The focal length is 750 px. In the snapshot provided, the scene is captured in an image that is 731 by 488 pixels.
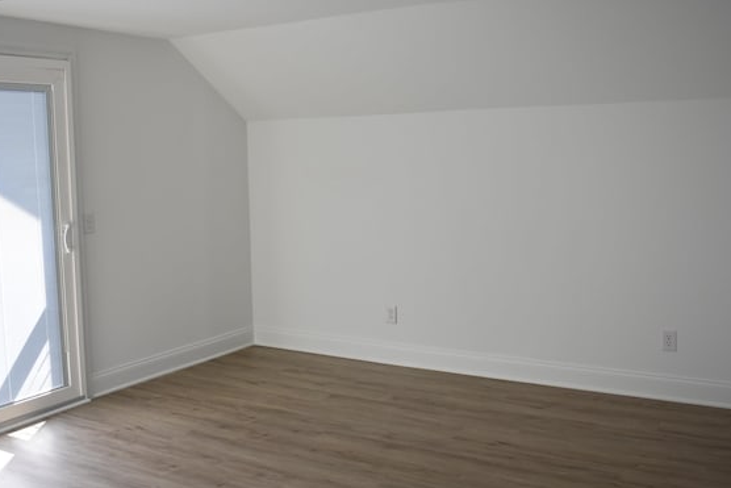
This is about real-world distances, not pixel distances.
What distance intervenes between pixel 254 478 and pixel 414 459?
0.79 m

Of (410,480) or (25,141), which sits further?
(25,141)

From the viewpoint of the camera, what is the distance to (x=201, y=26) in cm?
459

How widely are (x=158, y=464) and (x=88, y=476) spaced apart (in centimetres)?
32

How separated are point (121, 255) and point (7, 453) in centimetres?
145

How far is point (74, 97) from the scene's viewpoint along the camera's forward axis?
447 cm

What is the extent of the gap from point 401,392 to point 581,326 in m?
1.20

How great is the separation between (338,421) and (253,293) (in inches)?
77.6

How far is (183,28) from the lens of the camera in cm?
459

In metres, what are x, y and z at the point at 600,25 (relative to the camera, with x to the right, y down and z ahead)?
(1.21, -1.13, 3.91)

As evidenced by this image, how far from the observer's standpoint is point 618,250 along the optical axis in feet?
15.0

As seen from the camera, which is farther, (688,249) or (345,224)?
(345,224)

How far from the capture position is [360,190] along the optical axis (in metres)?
5.42

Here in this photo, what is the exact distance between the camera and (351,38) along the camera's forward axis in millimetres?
4541

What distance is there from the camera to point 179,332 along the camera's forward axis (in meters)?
5.30

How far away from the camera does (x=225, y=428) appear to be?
4.17 meters

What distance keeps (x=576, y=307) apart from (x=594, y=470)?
1.40 m

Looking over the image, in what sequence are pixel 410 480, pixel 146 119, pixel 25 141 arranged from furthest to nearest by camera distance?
1. pixel 146 119
2. pixel 25 141
3. pixel 410 480

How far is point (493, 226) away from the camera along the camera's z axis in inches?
194

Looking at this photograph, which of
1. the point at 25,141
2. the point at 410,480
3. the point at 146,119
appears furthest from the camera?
the point at 146,119

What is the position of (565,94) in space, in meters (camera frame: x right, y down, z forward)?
(1.20, -0.89, 4.50)

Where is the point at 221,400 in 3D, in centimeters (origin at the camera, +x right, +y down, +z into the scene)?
(-89, 97, 464)
